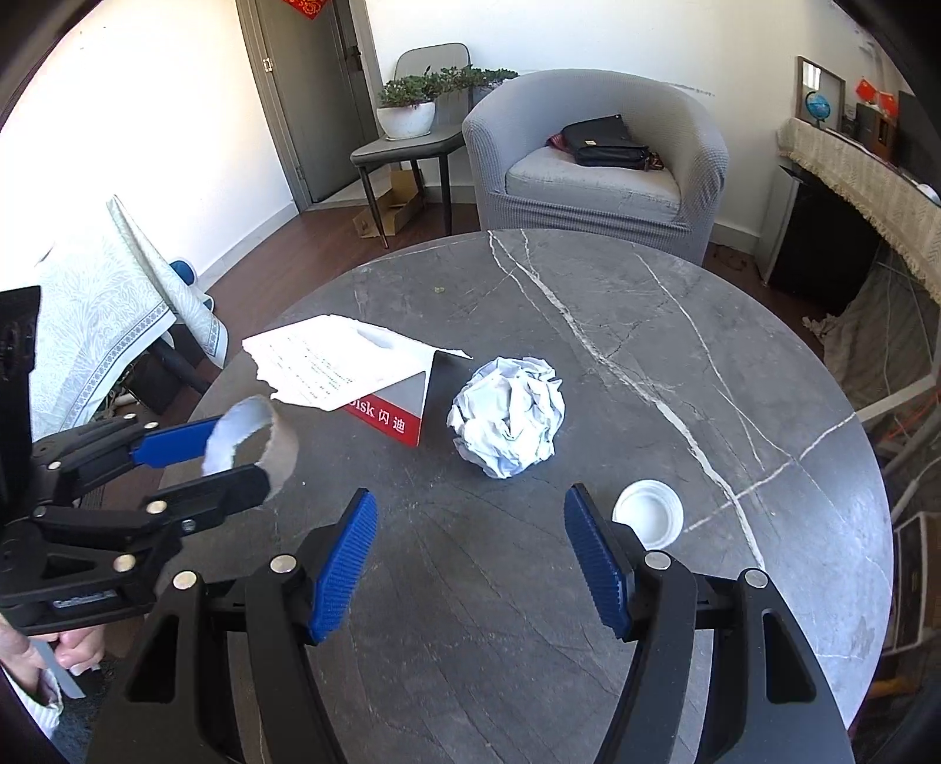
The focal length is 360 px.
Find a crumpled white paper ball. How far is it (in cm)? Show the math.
Location: (508, 417)
Opposite edges: (484, 365), (534, 465)
Apparent span = √((534 − 484)² + (465 − 365)²) = 112 px
Actual span ≈ 4.9 cm
Depth = focal length × actual span ÷ apparent span = 360 × 4.9 ÷ 112 = 15.8 cm
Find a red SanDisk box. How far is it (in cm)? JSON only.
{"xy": [390, 421], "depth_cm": 17.9}
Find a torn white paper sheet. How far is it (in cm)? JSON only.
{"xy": [334, 367], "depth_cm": 14.6}
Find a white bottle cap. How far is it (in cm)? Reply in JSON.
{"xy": [650, 508], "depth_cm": 13.6}
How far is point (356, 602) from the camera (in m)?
0.131
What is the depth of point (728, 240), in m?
1.147
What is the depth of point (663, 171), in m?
0.808
